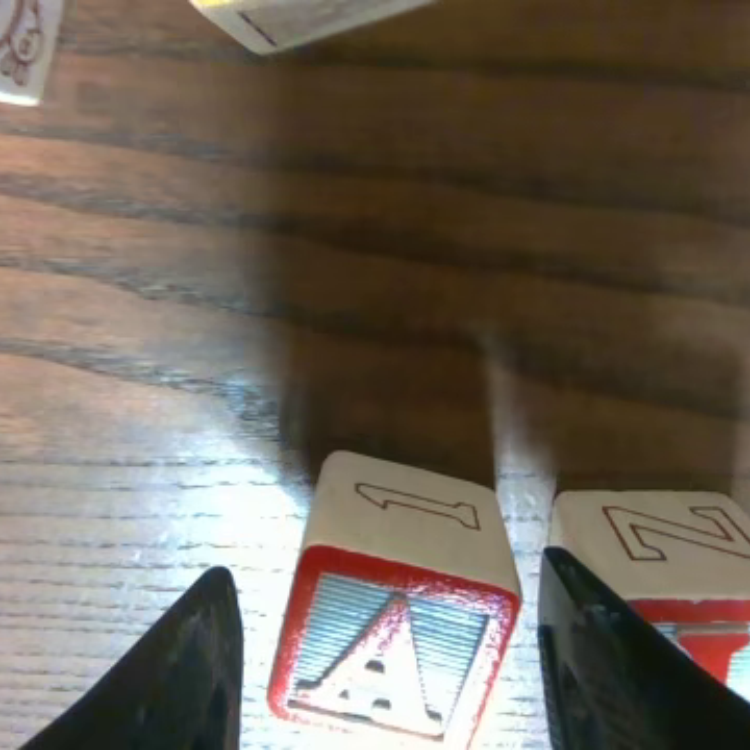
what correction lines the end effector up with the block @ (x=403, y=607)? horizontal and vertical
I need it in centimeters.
right 0.4 cm / up 0.7 cm
